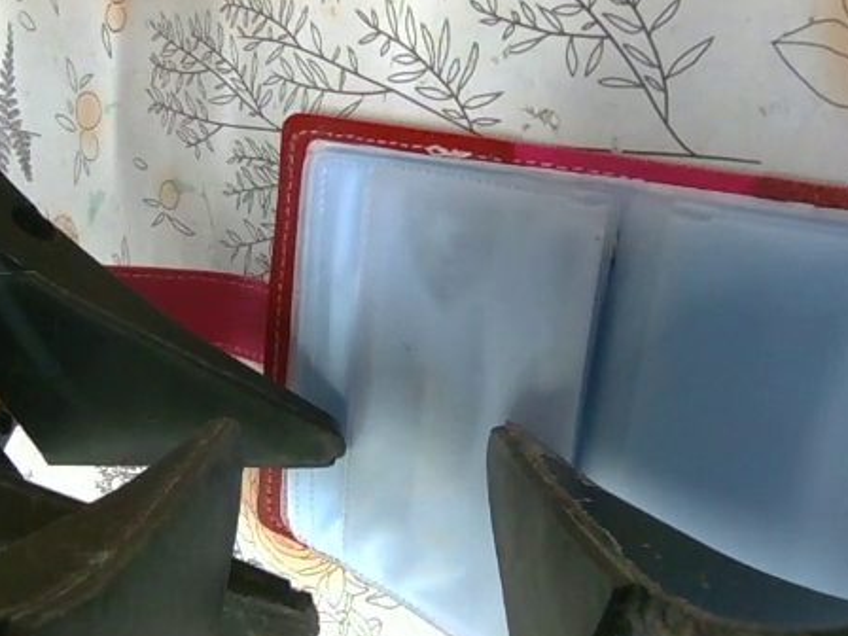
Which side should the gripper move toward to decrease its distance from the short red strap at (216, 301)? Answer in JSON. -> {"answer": "left"}
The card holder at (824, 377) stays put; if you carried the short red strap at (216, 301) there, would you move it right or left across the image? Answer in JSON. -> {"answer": "right"}
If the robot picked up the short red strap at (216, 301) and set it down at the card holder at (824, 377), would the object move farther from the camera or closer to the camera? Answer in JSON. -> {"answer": "closer"}
